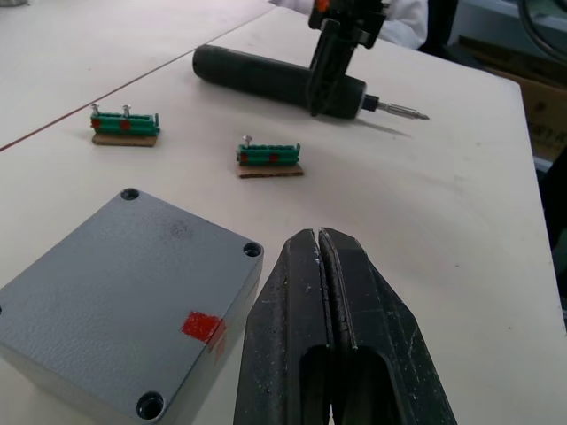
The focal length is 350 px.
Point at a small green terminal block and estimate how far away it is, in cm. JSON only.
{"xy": [107, 123], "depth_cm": 25.4}
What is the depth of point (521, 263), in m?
0.245
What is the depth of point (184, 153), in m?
0.266
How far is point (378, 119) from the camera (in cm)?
35.4
